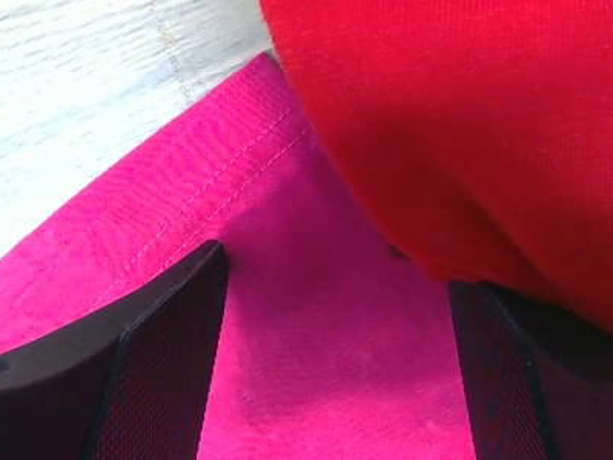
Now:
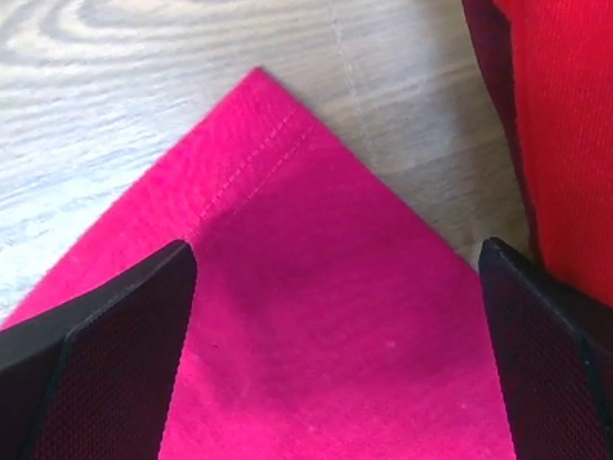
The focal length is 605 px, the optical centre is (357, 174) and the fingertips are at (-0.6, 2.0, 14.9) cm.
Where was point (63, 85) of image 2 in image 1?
out of view
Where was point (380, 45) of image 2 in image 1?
[201, 23]
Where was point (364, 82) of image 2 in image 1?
[189, 64]
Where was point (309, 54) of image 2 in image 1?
[129, 39]
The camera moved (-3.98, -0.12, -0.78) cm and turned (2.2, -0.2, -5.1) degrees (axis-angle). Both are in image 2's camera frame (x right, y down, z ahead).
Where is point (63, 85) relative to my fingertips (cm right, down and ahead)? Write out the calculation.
In image 1: out of view, so can't triangulate
Depth ≈ 15.7 cm
Right of the camera = (x - centre x) × depth / focal length = (63 - 357) × 15.7 / 605 = -7.6 cm
Down from the camera = (y - centre y) × depth / focal length = (85 - 174) × 15.7 / 605 = -2.3 cm
Offset = (right, down, depth) - fingertips = (-7.6, -2.3, 15.7) - (-0.6, 2.0, 14.9) = (-7.0, -4.3, 0.8) cm
Is that point where the fingertips would close? no
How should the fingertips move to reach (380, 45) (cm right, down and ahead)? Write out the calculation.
In image 1: (201, 23)
Lens distortion: small
Without the rotation = (201, 23) rotated by (-2.2, 0.2, 5.1) degrees = (218, 35)
Disparity in x = 218 - 380 = -162 px
Pixels from centre = 218 - 357 = -139 px
Depth = (focal length × move right - pixels from centre × move ahead) / disparity = (605 × (-3.98) - (-139) × (-0.78)) / (-162) = (-2407.9 - 108.42) / (-162) = -2516.32 / (-162) = 15.5 cm
Right of the camera = (x - centre x) × depth / focal length = (380 - 357) × 15.5 / 605 = 0.6 cm
Down from the camera = (y - centre y) × depth / focal length = (45 - 174) × 15.5 / 605 = -3.3 cm
Offset = (right, down, depth) - fingertips = (0.6, -3.3, 15.5) - (-0.6, 2.0, 14.9) = (1.2, -5.3, 0.6) cm
Is that point where the fingertips would close? no
